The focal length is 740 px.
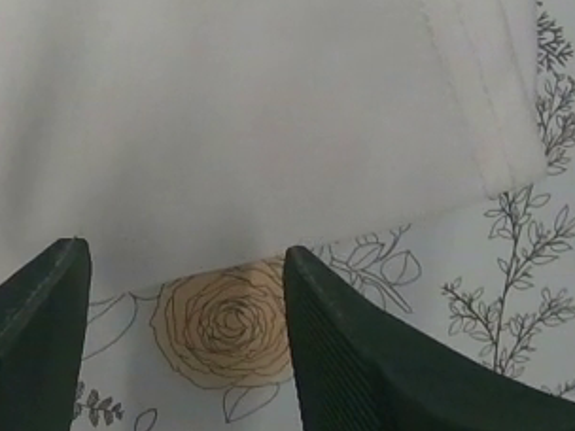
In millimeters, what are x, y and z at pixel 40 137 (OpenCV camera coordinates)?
(-54, -17, 156)

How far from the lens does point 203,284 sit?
0.18 meters

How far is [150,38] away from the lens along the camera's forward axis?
6.07 inches

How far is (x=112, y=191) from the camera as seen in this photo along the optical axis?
16.4 cm

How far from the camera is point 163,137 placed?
0.16 m

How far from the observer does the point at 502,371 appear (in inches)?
7.82

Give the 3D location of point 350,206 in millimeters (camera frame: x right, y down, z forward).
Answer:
(14, -2, 176)

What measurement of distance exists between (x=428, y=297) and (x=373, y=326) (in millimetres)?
89

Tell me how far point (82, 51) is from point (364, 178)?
70mm

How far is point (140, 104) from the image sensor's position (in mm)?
159

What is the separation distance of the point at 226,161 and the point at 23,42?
0.168 ft

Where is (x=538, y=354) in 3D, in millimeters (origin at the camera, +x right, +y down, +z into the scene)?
(62, 35, 199)

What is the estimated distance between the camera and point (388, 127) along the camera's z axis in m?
0.17

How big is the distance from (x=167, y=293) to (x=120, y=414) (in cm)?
3.5

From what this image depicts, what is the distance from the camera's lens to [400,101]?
0.17m

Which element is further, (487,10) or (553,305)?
(553,305)

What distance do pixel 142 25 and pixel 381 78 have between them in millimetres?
54

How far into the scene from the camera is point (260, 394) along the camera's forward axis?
0.19 meters

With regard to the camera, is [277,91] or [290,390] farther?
[290,390]

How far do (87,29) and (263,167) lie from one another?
0.162 ft
